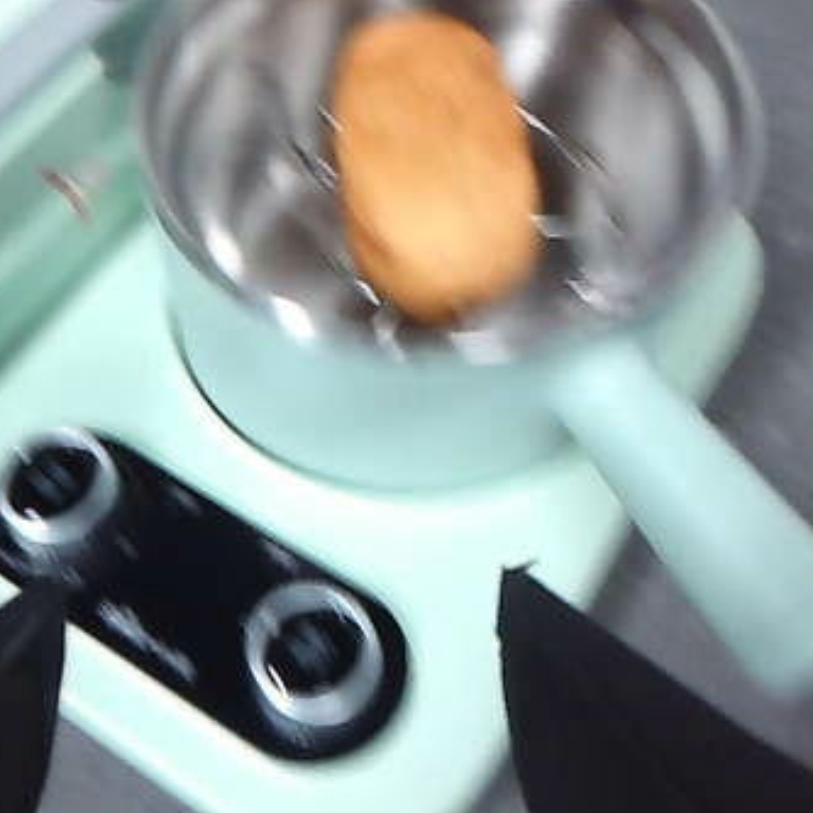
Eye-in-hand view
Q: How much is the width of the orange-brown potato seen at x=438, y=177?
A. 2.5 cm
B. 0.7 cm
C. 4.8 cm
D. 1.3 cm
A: C. 4.8 cm
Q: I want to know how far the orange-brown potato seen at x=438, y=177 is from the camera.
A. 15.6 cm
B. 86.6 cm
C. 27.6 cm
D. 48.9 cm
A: C. 27.6 cm
